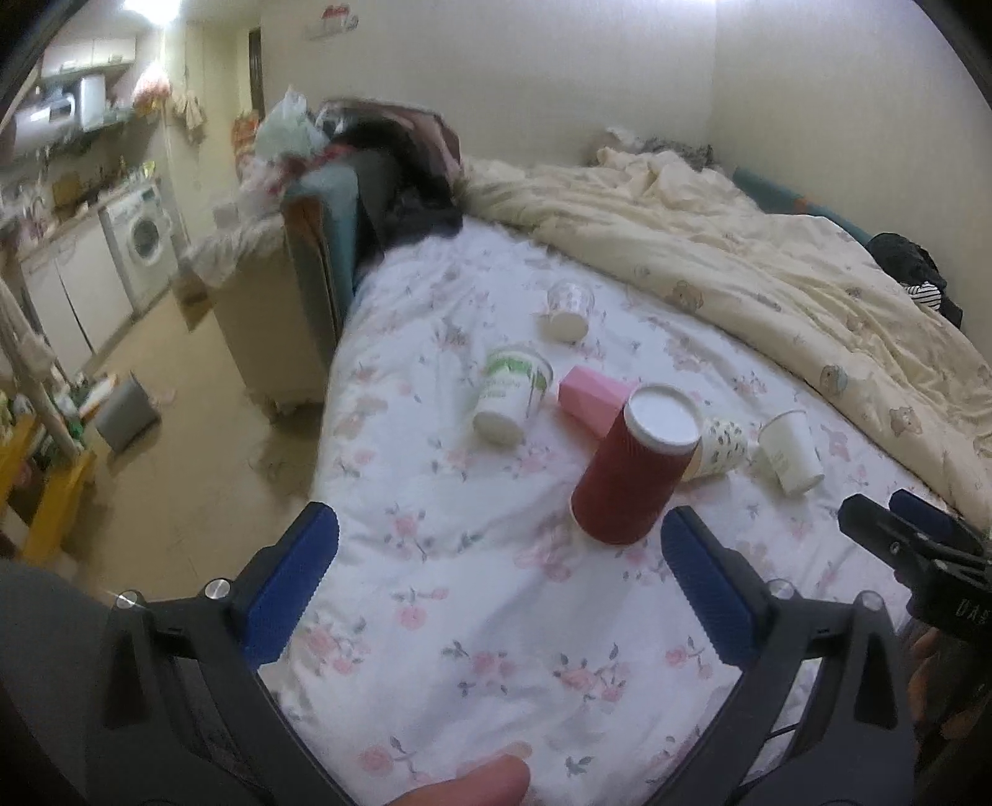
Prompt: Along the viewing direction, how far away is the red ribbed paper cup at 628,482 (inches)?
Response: around 10.1 in

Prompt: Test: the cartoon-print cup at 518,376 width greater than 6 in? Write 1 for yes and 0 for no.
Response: 0

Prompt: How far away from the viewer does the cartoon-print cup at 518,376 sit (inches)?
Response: around 14.4 in

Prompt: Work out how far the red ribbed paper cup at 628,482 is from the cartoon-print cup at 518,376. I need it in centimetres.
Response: around 15.5 cm

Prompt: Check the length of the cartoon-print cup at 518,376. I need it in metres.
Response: around 0.102 m

